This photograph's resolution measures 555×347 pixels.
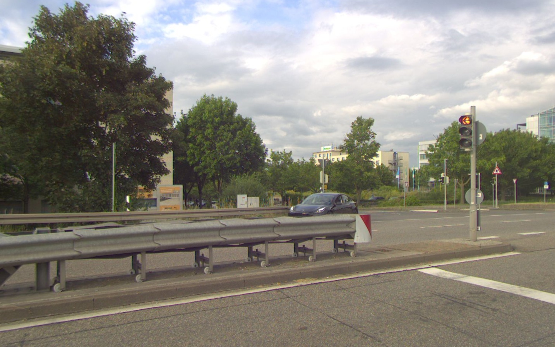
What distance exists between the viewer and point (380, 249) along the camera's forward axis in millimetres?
7772

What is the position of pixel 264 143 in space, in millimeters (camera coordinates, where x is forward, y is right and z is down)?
(45885, -1709, -3429)

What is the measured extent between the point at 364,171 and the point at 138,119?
1584 inches

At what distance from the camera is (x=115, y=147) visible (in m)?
15.8

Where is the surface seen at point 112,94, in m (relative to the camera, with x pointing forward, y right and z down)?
(15.87, -7.06, -3.24)

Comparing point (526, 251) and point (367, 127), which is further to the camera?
point (367, 127)

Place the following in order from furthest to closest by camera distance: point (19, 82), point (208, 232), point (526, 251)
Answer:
1. point (19, 82)
2. point (526, 251)
3. point (208, 232)

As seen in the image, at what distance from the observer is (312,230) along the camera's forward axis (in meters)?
6.67

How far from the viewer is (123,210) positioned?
13.9 metres

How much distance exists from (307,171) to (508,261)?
59466mm

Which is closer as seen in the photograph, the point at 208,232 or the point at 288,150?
the point at 208,232

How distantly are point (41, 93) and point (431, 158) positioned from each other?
52.5 meters

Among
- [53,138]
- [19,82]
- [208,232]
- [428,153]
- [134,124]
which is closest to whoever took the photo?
[208,232]

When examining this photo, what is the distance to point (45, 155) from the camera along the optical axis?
14.4 meters

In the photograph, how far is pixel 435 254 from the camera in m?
7.87

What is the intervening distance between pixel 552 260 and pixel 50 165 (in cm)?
1666

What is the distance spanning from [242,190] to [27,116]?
22002mm

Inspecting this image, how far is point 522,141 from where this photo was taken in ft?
187

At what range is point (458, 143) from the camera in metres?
9.91

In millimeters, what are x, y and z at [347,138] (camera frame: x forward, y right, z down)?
(57406, 10234, -4945)

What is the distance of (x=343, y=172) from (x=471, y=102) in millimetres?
50112

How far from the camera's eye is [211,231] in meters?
5.61

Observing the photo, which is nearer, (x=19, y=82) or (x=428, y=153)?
(x=19, y=82)
